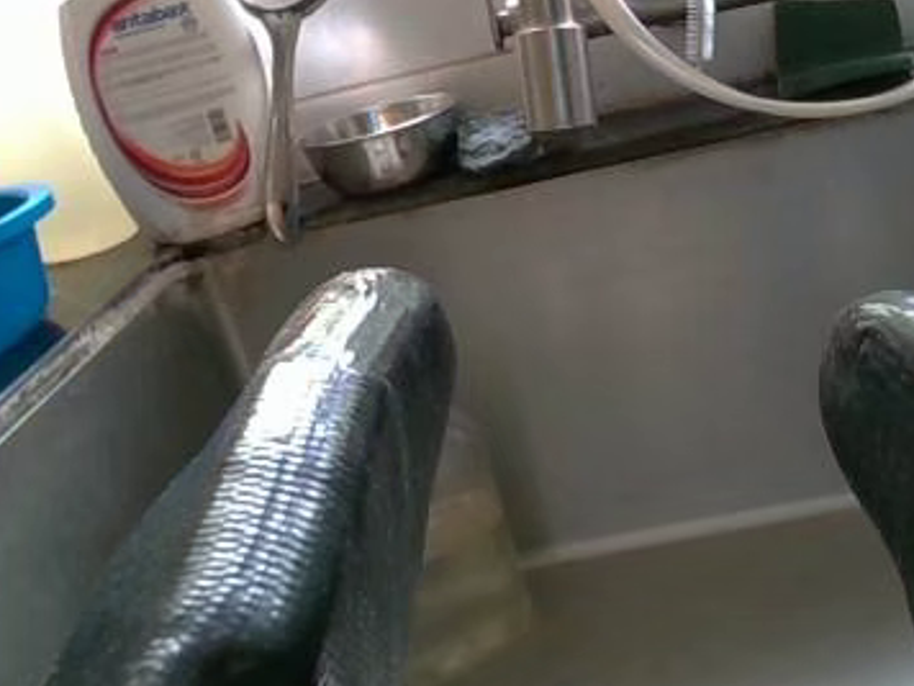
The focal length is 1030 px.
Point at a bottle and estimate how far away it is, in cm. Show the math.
Pixel: (165, 62)
Edge pixels: (67, 69), (240, 11)
Span in the image = sqrt((240 - 67)**2 + (69 - 11)**2) = 182 px
Real span ~ 8.7 cm
Distance from the camera = focal length * real span / span in the image = 1030 * 8.7 / 182 = 49.2 cm
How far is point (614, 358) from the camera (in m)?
0.541
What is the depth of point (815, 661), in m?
0.479
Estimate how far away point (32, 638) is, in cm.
34.8
